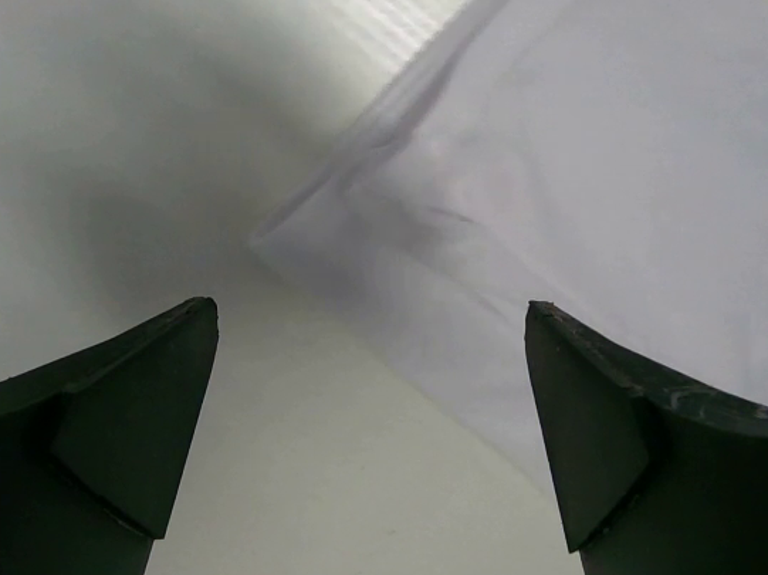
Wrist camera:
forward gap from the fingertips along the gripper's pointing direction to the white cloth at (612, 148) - 9.7 cm
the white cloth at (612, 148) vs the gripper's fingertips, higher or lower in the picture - higher
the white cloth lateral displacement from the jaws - 9.7 cm to the right
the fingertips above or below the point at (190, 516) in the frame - above
